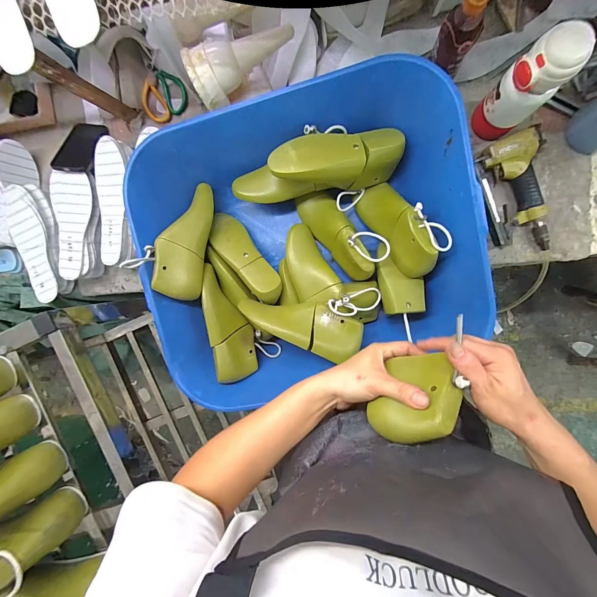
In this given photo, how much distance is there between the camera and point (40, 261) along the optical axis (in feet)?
2.23

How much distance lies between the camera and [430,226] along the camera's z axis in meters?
0.48

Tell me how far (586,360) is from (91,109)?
1.82 meters

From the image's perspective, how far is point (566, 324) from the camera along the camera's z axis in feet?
3.94

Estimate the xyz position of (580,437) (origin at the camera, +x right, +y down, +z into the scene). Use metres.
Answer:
(1.234, 0.608, 1.227)

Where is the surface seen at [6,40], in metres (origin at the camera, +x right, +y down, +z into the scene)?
(-0.361, -0.320, 0.347)

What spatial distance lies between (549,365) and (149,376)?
62.44 inches

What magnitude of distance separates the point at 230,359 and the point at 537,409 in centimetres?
46.7

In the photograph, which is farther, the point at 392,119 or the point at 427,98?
the point at 392,119

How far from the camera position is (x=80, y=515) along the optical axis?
0.41 meters

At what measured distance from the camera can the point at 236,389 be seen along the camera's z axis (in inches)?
22.82

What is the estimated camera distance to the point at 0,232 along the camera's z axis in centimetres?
70.1

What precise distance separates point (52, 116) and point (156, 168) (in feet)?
1.44

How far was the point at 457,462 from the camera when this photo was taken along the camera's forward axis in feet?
0.89

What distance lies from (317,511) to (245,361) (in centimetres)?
39.4

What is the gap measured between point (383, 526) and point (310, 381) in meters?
0.17

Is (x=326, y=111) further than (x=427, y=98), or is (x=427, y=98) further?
(x=326, y=111)

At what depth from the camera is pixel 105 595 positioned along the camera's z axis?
0.678 ft

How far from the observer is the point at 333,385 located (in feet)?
1.11

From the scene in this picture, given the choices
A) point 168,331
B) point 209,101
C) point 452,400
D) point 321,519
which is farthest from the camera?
point 168,331

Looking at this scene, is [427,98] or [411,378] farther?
[427,98]

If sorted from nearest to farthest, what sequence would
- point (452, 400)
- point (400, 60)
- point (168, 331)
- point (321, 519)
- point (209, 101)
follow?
point (321, 519)
point (452, 400)
point (400, 60)
point (209, 101)
point (168, 331)

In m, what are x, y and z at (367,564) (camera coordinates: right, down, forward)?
(0.047, 0.182, 0.192)
